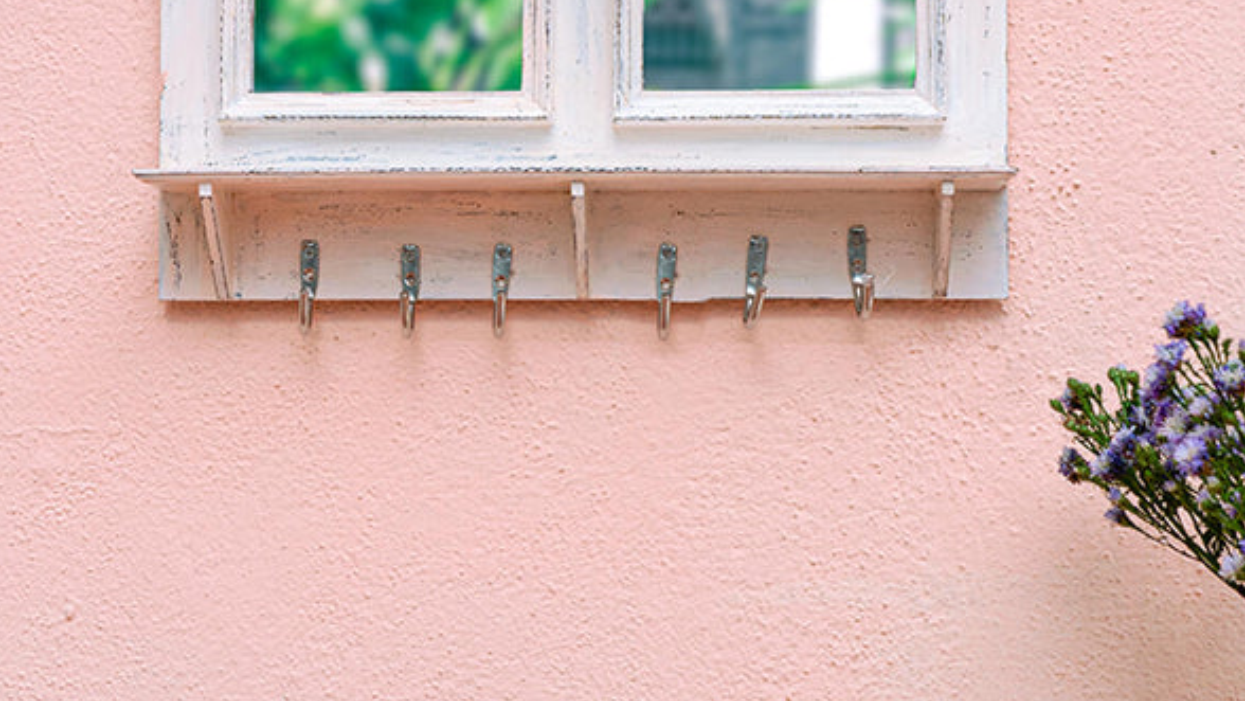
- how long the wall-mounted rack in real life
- Around 0.52 m.
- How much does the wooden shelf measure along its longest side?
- Around 0.53 m.
